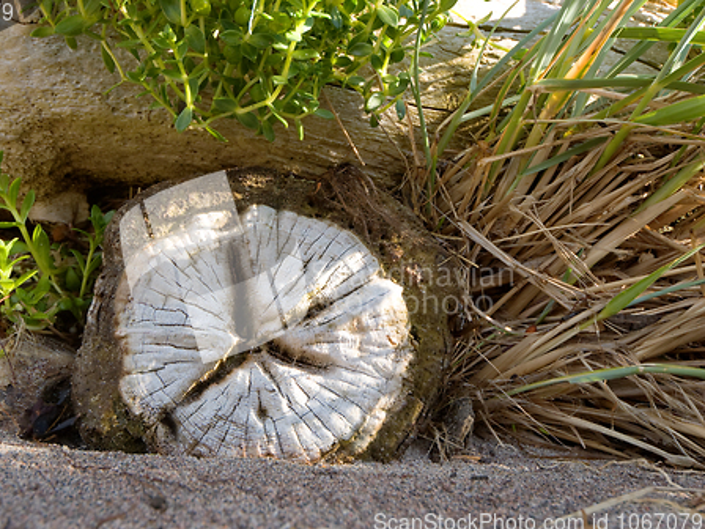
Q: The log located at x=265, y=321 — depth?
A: Somewhere near 385 millimeters.
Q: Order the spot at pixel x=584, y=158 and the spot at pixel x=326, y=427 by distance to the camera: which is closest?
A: The spot at pixel x=326, y=427 is closer.
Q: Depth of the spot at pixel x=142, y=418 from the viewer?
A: 360 millimeters, roughly.
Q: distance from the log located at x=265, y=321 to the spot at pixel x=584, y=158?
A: Roughly 254 millimeters.
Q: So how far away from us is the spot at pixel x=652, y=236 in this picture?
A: Looks like 424 millimeters.
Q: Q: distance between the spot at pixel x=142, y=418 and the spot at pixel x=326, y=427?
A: I'd say 110 millimeters.
